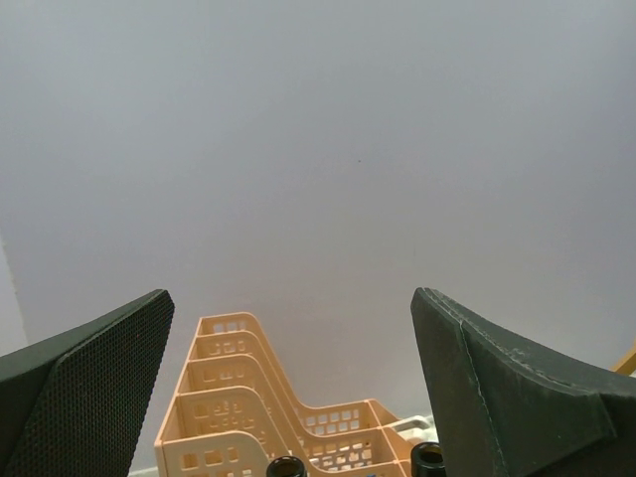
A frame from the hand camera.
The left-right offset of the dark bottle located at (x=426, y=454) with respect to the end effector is 8.6 centimeters to the right.
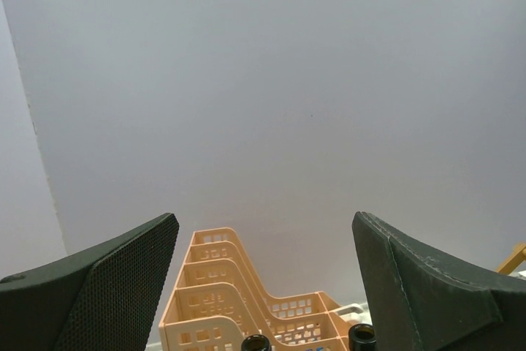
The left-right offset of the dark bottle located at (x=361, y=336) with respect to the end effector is 8.3 centimeters to the right.
